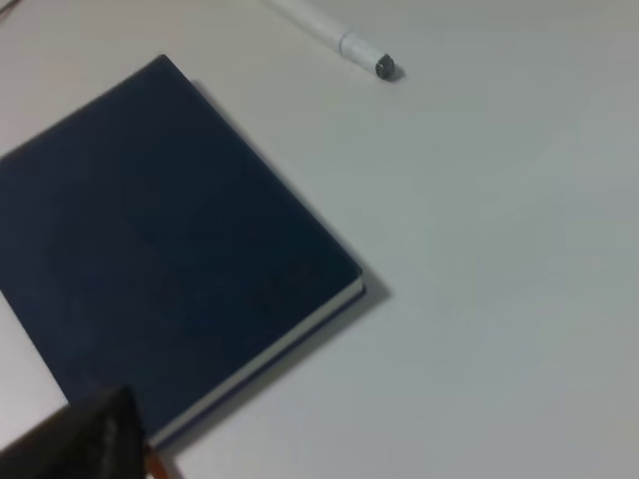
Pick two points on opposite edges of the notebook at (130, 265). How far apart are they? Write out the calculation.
Actual span: about 16.0 cm
Edge pixels: (33, 342), (263, 162)
Span in pixels = sqrt((263 - 33)^2 + (342 - 162)^2) = 292 px
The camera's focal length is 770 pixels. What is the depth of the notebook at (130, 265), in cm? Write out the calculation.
Distance from the camera = focal length * actual span / span in pixels = 770 * 16.0 / 292 = 42.2 cm
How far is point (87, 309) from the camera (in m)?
0.419
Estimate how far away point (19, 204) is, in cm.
45.7
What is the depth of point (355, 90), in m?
0.517
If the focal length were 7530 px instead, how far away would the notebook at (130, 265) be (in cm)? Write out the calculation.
Distance from the camera = focal length * actual span / span in pixels = 7530 * 16.0 / 292 = 412.6 cm
